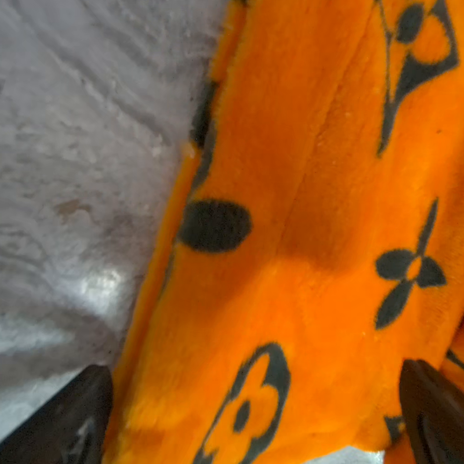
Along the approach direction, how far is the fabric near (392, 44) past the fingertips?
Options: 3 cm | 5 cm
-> 5 cm
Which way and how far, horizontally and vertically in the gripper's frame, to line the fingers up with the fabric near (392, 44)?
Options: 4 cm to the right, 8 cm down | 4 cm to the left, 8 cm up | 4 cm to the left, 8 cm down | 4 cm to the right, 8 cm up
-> 4 cm to the right, 8 cm up
